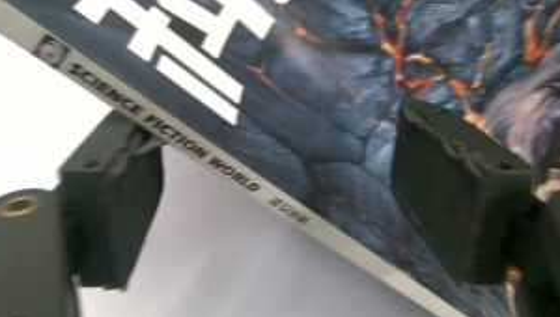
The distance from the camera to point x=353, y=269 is 21.6 cm.
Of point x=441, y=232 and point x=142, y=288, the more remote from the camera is point x=142, y=288.
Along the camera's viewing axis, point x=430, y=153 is 9.3 cm out.
